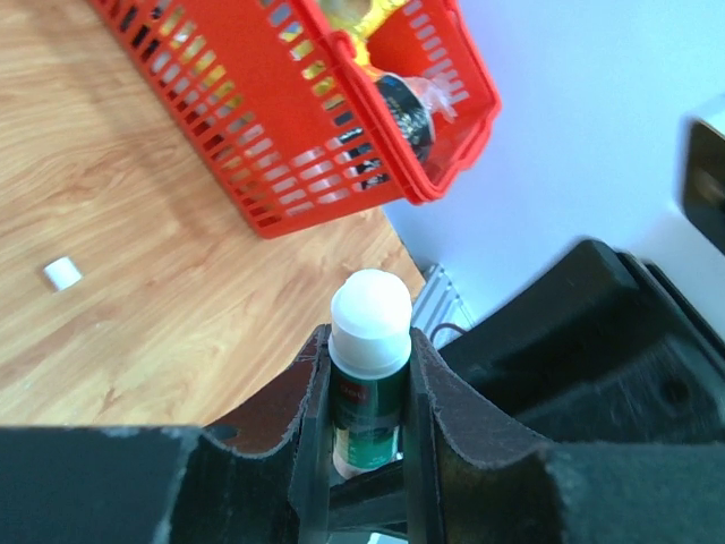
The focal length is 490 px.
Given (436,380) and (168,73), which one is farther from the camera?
(168,73)

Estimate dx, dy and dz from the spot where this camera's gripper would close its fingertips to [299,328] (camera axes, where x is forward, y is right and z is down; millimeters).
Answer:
(442, -78, 49)

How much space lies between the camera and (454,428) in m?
0.074

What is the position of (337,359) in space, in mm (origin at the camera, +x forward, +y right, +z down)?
(112, -6, 20)

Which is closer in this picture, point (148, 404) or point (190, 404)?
point (148, 404)

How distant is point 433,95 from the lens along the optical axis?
50.4 centimetres

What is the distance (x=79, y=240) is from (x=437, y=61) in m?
0.478

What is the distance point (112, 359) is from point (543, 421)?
383mm

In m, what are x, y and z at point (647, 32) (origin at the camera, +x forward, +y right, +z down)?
(0.586, 0.348, -0.293)

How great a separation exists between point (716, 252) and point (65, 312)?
43.5cm

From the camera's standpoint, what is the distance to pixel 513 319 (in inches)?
6.26

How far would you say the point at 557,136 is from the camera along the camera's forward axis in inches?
27.31

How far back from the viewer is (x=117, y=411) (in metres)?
0.408

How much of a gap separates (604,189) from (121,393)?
666 mm

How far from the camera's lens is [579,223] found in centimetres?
74.7

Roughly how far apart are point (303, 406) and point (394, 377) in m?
0.033

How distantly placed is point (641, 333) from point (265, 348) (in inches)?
17.71

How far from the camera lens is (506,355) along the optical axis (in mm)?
156

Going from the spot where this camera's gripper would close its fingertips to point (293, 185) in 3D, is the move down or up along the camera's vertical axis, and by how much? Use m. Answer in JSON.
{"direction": "up", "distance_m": 0.107}

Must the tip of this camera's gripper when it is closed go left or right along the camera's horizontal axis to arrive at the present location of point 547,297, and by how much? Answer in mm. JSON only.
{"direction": "right", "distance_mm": 57}

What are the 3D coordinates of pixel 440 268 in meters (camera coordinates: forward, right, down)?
(0.887, 0.141, -0.007)

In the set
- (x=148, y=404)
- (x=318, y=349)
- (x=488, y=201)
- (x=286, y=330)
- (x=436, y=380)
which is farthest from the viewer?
(x=488, y=201)

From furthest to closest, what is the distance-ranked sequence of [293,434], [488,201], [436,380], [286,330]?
[488,201] > [286,330] > [436,380] > [293,434]

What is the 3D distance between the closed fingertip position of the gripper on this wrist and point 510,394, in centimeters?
5.8

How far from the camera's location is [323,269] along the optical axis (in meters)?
0.656

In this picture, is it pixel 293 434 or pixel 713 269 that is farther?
pixel 713 269

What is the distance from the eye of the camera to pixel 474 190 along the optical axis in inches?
31.18
